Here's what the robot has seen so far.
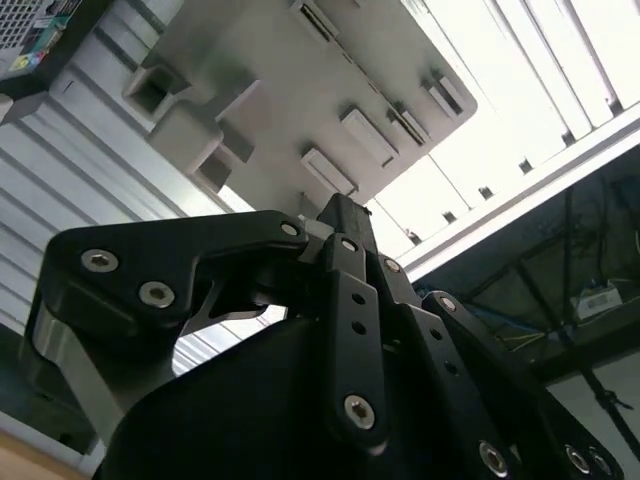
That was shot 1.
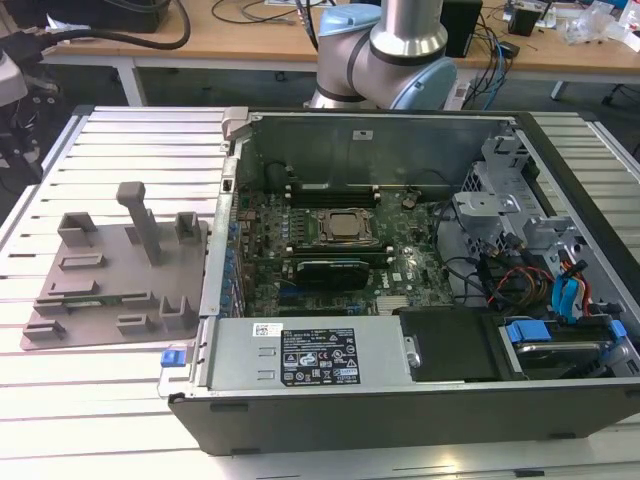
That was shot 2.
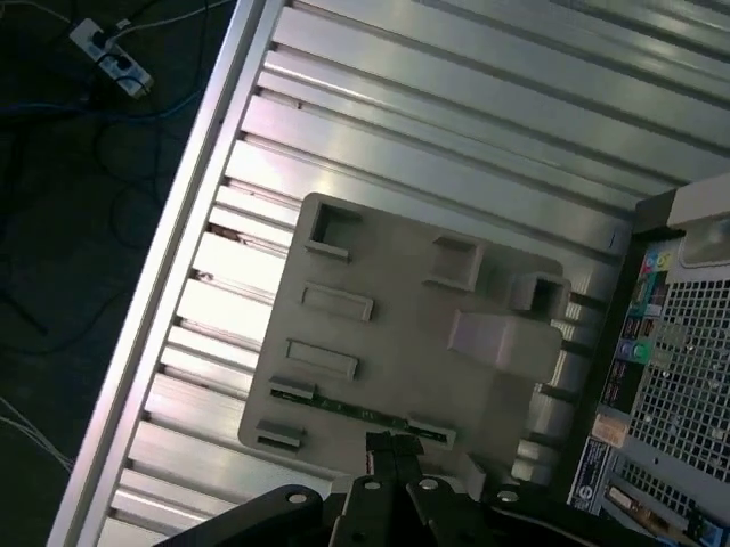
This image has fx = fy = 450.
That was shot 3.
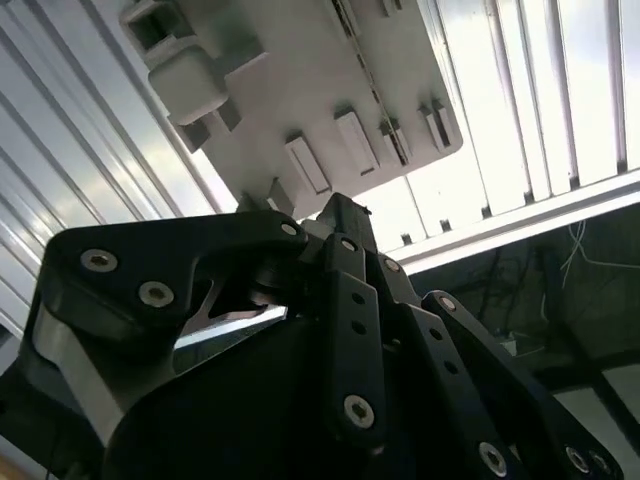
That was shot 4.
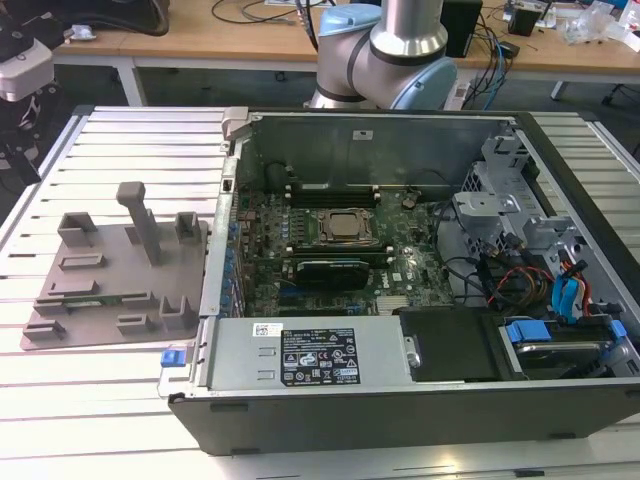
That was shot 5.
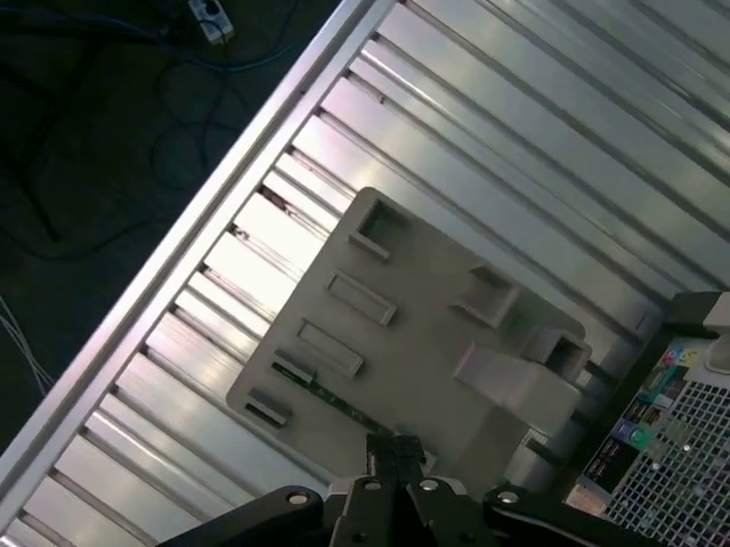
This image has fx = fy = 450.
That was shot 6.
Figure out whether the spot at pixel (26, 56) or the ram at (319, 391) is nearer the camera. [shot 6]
ram at (319, 391)
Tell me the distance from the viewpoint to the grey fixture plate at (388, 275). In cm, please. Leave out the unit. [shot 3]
35.7
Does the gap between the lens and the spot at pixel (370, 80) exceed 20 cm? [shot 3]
yes
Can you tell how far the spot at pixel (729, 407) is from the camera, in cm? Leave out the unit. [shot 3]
23.9
